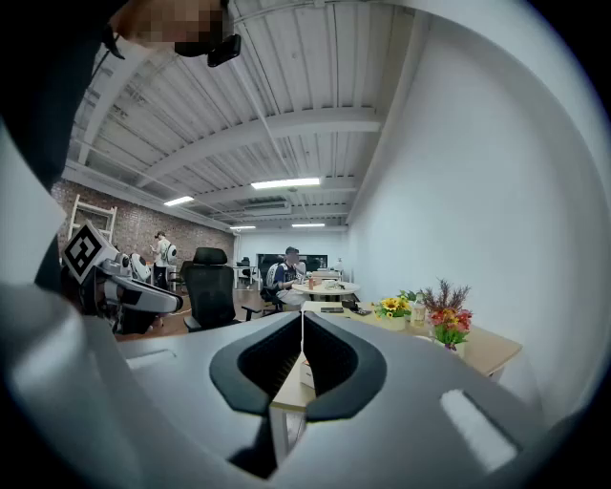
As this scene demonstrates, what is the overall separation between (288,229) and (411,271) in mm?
4167

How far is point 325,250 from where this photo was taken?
494.1 centimetres

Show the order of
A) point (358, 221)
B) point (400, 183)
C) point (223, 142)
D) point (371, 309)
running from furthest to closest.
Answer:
point (358, 221)
point (223, 142)
point (400, 183)
point (371, 309)

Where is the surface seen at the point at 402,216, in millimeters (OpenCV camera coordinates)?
(1152, -309, 1498)

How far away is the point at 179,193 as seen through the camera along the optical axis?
10.620 feet

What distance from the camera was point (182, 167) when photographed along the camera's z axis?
2430mm

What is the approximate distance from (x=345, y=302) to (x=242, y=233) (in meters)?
5.056

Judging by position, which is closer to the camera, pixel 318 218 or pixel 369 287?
pixel 369 287

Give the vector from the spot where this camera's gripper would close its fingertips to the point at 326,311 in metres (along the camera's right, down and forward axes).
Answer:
(0.167, 0.444, 0.861)

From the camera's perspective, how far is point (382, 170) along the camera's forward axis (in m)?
1.936

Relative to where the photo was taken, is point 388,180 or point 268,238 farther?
point 268,238

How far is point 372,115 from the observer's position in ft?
4.591

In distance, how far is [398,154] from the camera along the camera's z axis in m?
1.369

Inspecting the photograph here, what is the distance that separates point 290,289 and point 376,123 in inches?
106.38

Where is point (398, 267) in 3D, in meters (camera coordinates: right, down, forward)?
(1.185, 0.321, 1.619)

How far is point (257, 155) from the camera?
2422 mm

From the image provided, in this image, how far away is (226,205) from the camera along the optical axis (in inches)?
177.34

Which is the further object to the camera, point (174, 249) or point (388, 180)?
point (174, 249)

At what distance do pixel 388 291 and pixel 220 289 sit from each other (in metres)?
2.175

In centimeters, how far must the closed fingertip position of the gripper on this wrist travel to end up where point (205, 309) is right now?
149.6

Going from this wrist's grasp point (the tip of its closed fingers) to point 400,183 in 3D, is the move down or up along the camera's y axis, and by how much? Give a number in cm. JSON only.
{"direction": "up", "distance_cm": 74.5}

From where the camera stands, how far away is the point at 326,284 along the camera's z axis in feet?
6.181

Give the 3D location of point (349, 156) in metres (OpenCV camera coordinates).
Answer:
(0.872, -1.667, 2.473)

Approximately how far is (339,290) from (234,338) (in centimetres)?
181.4

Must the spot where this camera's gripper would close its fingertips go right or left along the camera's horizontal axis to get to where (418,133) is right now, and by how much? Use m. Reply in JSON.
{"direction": "right", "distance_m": 1.042}

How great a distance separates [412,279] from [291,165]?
2891 millimetres

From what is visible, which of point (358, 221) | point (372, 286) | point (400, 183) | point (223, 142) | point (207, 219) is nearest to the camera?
point (400, 183)
